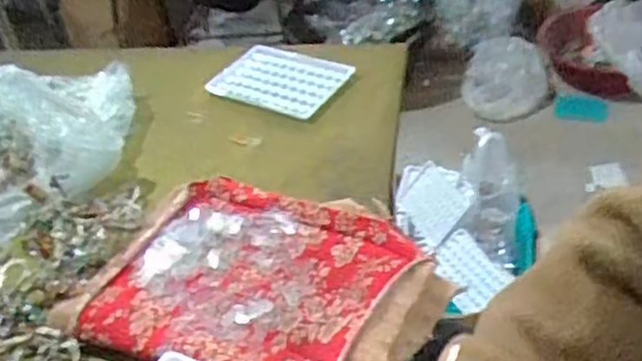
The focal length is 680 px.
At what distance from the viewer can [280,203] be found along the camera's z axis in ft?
1.726

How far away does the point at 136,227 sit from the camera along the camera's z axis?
1.763 ft

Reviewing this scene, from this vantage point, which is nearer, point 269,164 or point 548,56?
point 269,164

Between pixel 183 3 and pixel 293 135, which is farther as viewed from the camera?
pixel 183 3

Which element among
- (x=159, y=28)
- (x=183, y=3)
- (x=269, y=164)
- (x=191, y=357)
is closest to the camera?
(x=191, y=357)

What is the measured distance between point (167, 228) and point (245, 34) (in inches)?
74.27

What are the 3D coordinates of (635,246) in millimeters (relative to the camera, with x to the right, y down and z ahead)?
(130, 27, 283)

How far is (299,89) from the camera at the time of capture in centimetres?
67.9

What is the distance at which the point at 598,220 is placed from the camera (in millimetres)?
310

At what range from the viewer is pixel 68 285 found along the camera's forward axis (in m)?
0.487

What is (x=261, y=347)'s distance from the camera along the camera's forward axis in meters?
0.436

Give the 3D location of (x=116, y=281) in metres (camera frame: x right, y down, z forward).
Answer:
(-0.144, 0.071, 0.483)

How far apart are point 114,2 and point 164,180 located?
4.371 feet

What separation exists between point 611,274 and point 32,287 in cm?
40.5

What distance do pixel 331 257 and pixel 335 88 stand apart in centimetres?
23.7

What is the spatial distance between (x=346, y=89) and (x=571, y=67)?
142.1 centimetres

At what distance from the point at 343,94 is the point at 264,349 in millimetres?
310

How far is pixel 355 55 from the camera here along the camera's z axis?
2.330 ft

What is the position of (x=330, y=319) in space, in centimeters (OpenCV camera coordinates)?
(0.7, 9.1, 44.7)

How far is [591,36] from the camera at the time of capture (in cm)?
189.0

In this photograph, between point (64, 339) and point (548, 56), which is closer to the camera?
point (64, 339)

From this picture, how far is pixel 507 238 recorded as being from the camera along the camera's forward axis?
1055 mm

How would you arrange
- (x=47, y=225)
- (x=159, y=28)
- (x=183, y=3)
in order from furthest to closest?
1. (x=183, y=3)
2. (x=159, y=28)
3. (x=47, y=225)
